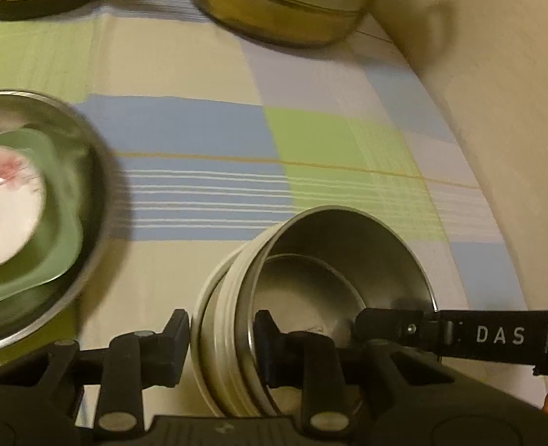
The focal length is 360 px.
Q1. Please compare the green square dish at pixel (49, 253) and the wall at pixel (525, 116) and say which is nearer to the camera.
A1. green square dish

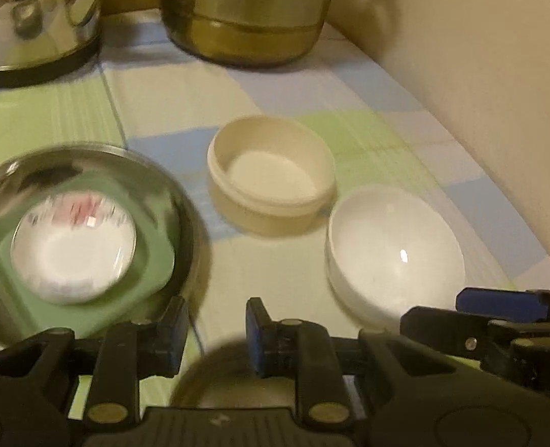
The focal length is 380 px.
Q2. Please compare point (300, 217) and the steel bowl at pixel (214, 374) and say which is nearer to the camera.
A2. steel bowl at pixel (214, 374)

